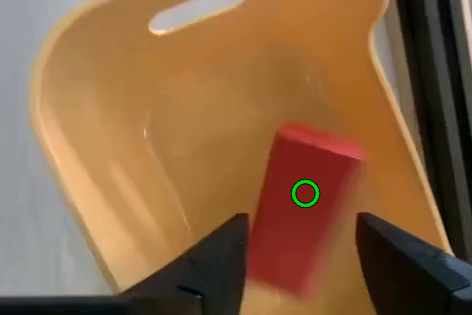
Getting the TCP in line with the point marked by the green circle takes 0.1 cm left and 0.9 cm up.
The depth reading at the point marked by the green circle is 11.6 cm.
